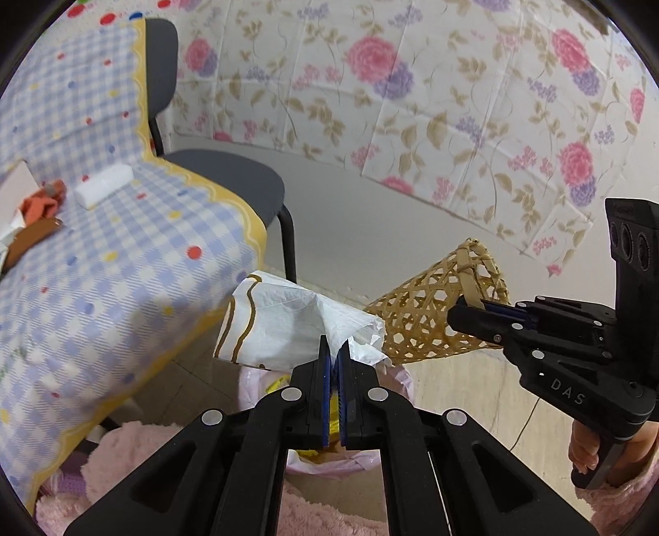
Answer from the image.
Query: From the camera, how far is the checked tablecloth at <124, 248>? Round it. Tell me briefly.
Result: 8 inches, roughly.
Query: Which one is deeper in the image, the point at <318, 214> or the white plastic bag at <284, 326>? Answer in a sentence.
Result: The farther one is the point at <318, 214>.
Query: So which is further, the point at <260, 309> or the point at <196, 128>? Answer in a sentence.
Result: The farther one is the point at <196, 128>.
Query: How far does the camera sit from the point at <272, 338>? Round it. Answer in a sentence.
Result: That's 5 inches.
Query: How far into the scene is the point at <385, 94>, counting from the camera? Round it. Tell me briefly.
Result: Estimated at 16 inches.
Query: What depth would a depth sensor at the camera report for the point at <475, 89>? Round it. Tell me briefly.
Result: Looks like 13 inches.
